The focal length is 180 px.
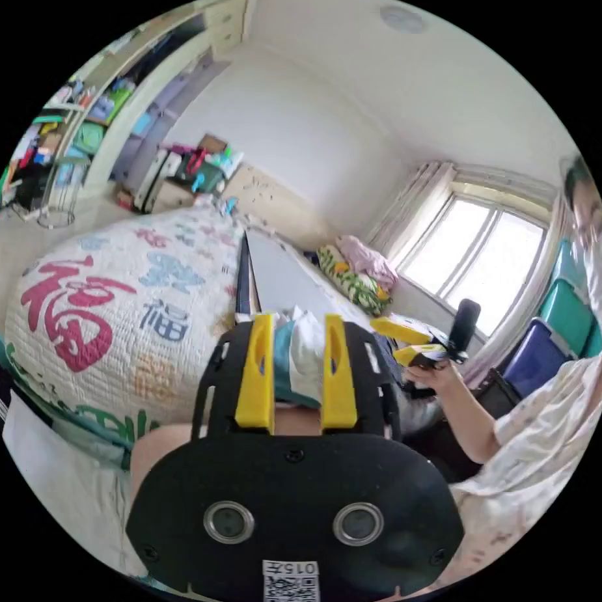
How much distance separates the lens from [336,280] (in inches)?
99.29

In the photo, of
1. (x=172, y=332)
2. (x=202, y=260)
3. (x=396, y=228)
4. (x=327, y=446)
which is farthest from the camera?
(x=396, y=228)

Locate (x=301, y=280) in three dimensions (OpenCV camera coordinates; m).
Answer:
(0.006, -0.153, 1.374)

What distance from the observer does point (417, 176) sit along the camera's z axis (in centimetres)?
284.5

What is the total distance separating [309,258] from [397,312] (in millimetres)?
1740

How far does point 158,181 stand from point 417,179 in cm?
453.9

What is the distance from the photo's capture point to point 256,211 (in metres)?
2.940

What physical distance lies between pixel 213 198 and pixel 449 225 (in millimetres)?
3955

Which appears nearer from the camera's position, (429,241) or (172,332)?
(172,332)

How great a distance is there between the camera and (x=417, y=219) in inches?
105.47

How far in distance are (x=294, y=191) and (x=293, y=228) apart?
71.0 cm

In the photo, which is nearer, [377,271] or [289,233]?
[377,271]

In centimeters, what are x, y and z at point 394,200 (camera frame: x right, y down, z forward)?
(192.5, -209.8, 318.4)

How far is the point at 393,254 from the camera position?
2911 millimetres

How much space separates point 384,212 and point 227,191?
3017 mm

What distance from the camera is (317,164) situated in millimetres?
2865

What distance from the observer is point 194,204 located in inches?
76.43

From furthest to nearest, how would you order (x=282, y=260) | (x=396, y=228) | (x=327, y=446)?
(x=396, y=228), (x=282, y=260), (x=327, y=446)

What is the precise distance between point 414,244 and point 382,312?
1553 mm

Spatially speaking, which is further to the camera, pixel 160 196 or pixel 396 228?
pixel 396 228

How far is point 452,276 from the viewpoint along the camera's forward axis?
2.229 m

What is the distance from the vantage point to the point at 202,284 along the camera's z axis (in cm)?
58.3

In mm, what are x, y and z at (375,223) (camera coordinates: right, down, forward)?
(1532, -1600, 3410)
